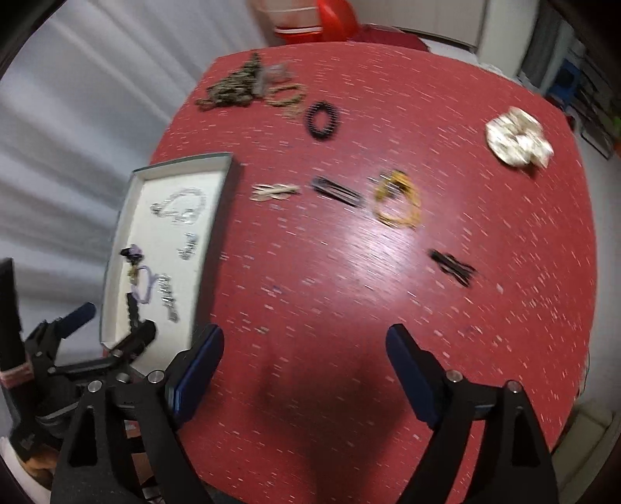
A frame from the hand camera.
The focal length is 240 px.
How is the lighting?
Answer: Fairly bright, with glare on the table
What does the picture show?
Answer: A gripper reaches over a red speckled table scattered with hair accessories, with a white box of jewelry-like items on the left.
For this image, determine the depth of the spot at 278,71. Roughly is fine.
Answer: 275 millimetres
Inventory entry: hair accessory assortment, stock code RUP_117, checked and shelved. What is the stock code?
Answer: RUP_117
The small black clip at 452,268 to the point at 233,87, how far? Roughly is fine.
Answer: 378 millimetres
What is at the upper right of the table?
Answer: It is a crumpled, shiny cream-colored scrunchie.
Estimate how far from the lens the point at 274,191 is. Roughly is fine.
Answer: 255 millimetres
